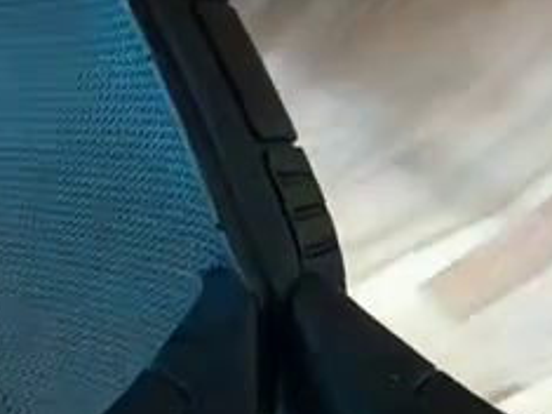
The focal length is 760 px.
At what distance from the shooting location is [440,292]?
0.217 metres

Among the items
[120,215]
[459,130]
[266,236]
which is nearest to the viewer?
[266,236]

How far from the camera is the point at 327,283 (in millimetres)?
101

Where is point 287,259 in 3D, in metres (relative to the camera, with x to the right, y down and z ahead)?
(0.001, 0.007, 0.103)

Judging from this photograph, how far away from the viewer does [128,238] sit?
0.412 feet

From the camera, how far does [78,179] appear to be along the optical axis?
0.130 metres

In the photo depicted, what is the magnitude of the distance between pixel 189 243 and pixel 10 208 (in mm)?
44

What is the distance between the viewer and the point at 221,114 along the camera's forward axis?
0.108m

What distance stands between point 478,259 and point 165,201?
11.5 cm

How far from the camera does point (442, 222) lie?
0.207 metres

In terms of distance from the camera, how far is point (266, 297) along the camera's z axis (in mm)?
97

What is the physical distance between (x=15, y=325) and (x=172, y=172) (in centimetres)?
5.4

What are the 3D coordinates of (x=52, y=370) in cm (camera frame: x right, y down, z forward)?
(-4.2, 3.1, 14.2)

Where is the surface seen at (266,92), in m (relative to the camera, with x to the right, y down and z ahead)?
(-0.002, -0.017, 0.115)

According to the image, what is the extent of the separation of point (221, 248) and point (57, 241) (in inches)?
1.66

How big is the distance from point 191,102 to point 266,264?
0.025 metres

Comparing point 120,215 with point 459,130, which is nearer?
point 120,215

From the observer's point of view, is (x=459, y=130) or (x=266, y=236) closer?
(x=266, y=236)

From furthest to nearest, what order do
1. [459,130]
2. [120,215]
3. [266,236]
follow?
[459,130], [120,215], [266,236]

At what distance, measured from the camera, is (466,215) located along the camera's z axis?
204mm

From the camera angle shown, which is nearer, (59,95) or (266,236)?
(266,236)

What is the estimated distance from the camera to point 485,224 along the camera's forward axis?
203 mm

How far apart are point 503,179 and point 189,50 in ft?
0.369
